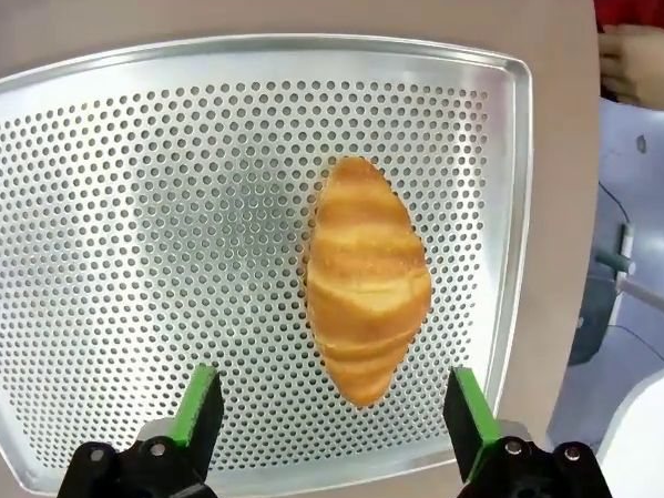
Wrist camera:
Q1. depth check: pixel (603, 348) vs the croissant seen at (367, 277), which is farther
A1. Pixel (603, 348).

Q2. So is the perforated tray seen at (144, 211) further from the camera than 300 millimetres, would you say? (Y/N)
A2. N.

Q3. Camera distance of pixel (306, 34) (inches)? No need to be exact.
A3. Approx. 8 inches.

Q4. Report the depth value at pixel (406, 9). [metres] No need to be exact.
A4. Approx. 0.21 metres.

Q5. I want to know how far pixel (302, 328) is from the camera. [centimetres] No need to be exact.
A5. Approx. 24 centimetres.

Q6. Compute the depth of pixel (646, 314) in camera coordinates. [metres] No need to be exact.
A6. Approx. 1.55 metres.

